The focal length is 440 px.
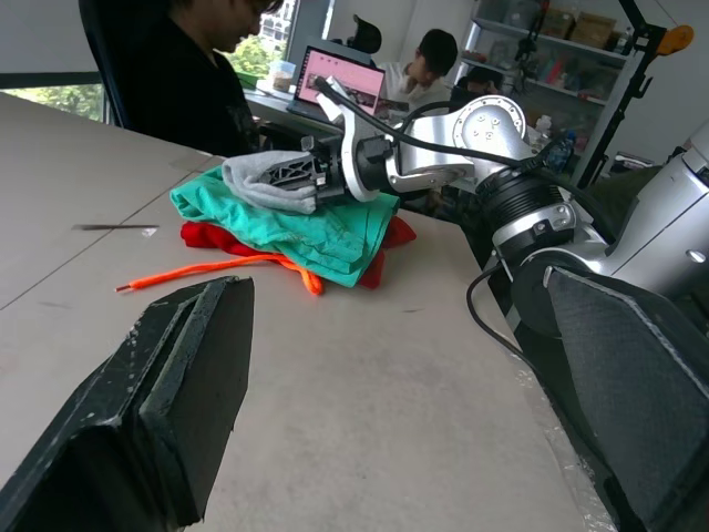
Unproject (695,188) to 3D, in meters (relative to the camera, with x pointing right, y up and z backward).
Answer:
(0.199, 0.043, -0.252)

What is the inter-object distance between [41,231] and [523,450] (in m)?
0.36

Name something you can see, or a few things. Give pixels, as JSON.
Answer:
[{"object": "laptop", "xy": [346, 83]}]

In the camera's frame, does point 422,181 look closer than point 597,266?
No

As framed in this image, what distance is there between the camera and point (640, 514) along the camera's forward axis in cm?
7.0

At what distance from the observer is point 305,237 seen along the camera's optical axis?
0.36 metres

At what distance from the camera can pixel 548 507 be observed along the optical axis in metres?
0.23

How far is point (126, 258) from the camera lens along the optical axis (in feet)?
1.06

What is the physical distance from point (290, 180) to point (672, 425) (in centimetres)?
33.7

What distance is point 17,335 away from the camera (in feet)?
0.76

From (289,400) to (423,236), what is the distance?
0.33 m

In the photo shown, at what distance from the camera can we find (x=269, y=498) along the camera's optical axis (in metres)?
0.19

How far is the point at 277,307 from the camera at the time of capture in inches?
12.77

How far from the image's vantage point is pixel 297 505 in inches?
7.65

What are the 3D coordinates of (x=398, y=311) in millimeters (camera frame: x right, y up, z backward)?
(37, -41, -364)

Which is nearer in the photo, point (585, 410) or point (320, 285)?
point (585, 410)

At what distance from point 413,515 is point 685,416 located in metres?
0.17

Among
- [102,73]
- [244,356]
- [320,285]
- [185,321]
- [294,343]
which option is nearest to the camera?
[185,321]
